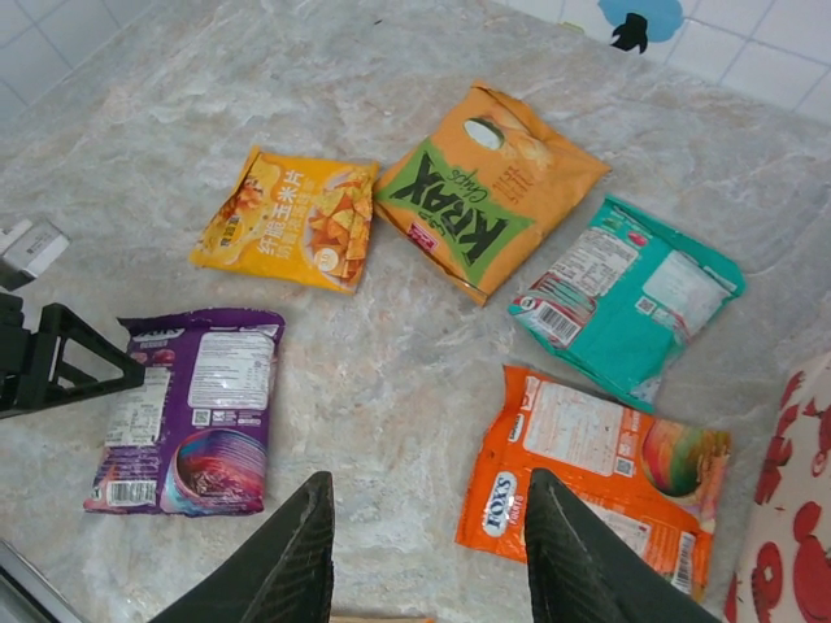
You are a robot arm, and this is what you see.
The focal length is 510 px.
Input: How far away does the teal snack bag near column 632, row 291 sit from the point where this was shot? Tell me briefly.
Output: The teal snack bag near column 632, row 291 sits about 0.396 m away.
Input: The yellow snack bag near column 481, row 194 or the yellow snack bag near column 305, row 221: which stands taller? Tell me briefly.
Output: It's the yellow snack bag near column 481, row 194.
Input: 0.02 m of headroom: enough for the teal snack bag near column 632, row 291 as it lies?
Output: no
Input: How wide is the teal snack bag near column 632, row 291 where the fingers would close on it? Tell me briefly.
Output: The teal snack bag near column 632, row 291: about 0.116 m.
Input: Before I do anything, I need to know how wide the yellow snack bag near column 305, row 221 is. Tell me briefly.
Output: My estimate is 0.136 m.
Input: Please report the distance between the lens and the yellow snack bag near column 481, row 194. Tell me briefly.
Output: The depth is 0.444 m.
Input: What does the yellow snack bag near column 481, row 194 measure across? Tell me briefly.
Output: My estimate is 0.159 m.
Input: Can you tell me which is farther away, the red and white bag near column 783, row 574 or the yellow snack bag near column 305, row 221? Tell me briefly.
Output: The yellow snack bag lies farther out.
